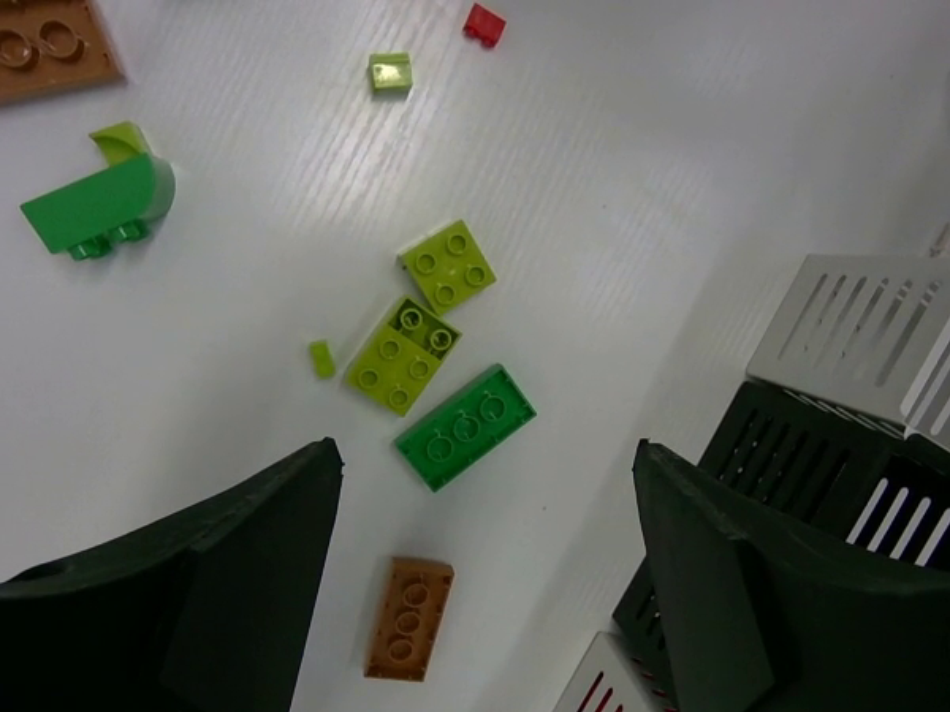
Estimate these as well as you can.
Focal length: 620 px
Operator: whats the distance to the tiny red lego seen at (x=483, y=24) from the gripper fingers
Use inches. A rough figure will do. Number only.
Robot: 8
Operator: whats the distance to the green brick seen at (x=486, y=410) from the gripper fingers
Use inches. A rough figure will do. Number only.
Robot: 6
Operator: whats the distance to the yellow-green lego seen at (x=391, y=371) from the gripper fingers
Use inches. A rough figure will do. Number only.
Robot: 5
